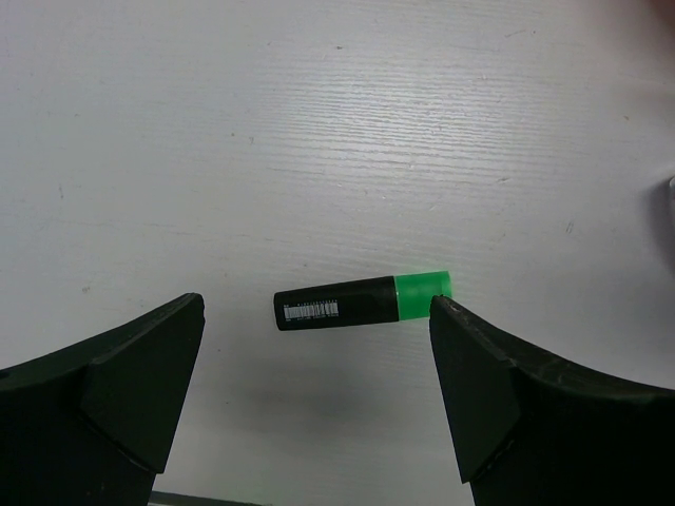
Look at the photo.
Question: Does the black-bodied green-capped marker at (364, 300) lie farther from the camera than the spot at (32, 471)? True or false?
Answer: True

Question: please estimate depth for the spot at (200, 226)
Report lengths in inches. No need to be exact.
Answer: The spot at (200, 226) lies at roughly 10 in from the camera.

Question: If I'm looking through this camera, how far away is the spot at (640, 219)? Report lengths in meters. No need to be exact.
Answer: The spot at (640, 219) has a depth from the camera of 0.24 m.

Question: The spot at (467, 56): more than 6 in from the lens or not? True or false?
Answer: True

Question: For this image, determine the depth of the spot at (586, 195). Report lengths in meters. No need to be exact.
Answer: The spot at (586, 195) is at a depth of 0.24 m.

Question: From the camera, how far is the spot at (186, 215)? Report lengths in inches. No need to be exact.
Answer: The depth of the spot at (186, 215) is 10 in.

